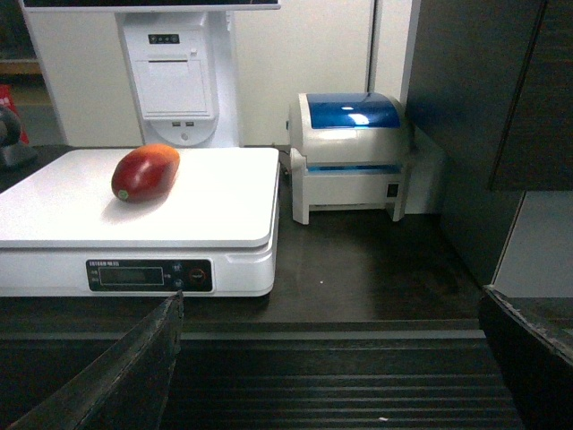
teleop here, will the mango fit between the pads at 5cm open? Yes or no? No.
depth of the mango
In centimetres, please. 39.7
